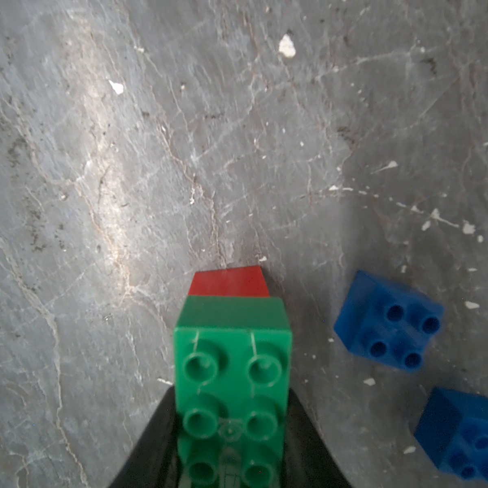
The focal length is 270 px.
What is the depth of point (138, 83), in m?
0.12
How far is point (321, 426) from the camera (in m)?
0.15
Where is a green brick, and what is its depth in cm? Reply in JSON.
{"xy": [232, 334], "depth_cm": 6.9}
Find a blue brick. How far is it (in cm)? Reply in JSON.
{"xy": [389, 319], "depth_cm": 11.4}
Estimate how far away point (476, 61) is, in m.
0.11
